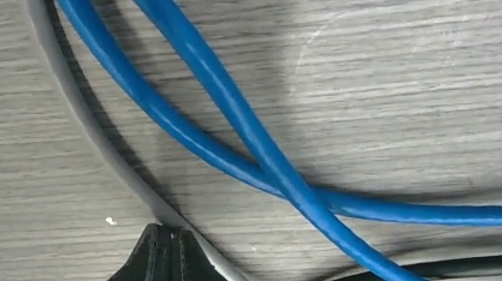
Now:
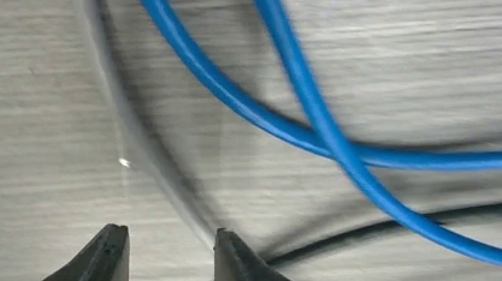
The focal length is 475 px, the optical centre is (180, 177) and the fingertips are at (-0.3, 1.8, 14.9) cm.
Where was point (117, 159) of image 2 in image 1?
[103, 217]
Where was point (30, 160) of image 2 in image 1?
[20, 218]
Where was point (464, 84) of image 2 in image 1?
[458, 142]
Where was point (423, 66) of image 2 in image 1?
[409, 126]
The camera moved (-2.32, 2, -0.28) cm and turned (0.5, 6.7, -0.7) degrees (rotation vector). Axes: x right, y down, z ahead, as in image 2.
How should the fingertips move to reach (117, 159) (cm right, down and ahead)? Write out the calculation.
Match in image 1: (103, 217)
Lens distortion: small
Corrected for the turn = (103, 217) rotated by (-0.5, -6.7, 0.7) degrees = (44, 221)
Disparity in x = 44 - 117 = -73 px
Pixels from centre = 44 - 180 = -136 px
Depth = (focal length · move right - pixels from centre · move ahead) / disparity = (475 · (-2.32) - (-136) · (-0.28)) / (-73) = (-1102 - 38.08) / (-73) = -1140.08 / (-73) = 15.6 cm
Right of the camera = (x - centre x) · depth / focal length = (117 - 180) · 15.6 / 475 = -2.1 cm
Down from the camera = (y - centre y) · depth / focal length = (159 - 177) · 15.6 / 475 = -0.6 cm
Offset = (right, down, depth) - fingertips = (-2.1, -0.6, 15.6) - (-0.3, 1.8, 14.9) = (-1.8, -2.4, 0.7) cm
Between the fingers? no
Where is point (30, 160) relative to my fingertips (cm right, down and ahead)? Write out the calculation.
Match in image 1: (20, 218)
Lens distortion: small
Corrected for the turn = (20, 218) rotated by (-0.5, -6.7, 0.7) degrees = (-45, 222)
Disparity in x = -45 - 30 = -75 px
Pixels from centre = -45 - 180 = -225 px
Depth = (focal length · move right - pixels from centre · move ahead) / disparity = (475 · (-2.32) - (-225) · (-0.28)) / (-75) = (-1102 - 63) / (-75) = -1165 / (-75) = 15.5 cm
Right of the camera = (x - centre x) · depth / focal length = (30 - 180) · 15.5 / 475 = -4.9 cm
Down from the camera = (y - centre y) · depth / focal length = (160 - 177) · 15.5 / 475 = -0.6 cm
Offset = (right, down, depth) - fingertips = (-4.9, -0.6, 15.5) - (-0.3, 1.8, 14.9) = (-4.6, -2.4, 0.6) cm
Between the fingers? no
